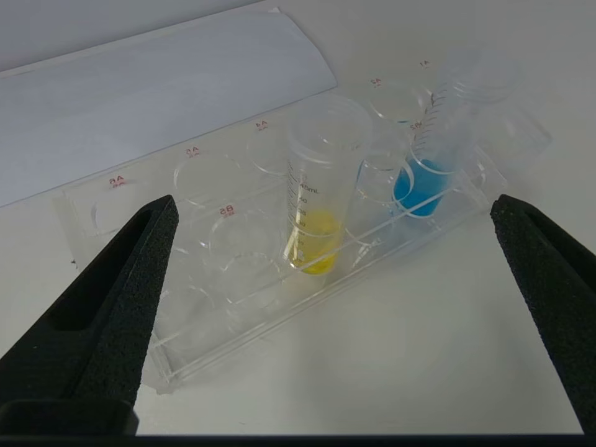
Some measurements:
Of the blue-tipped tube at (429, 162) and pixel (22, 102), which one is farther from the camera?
pixel (22, 102)
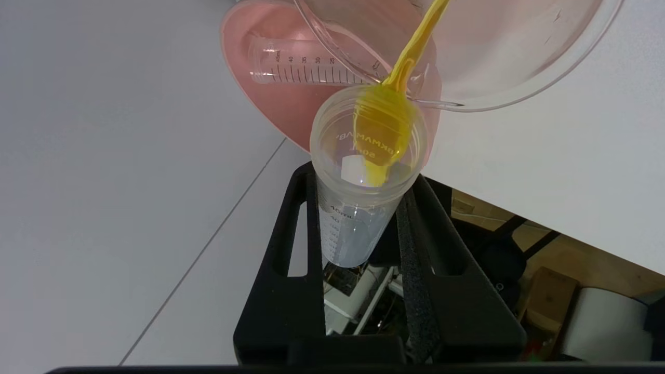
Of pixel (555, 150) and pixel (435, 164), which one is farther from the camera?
pixel (435, 164)
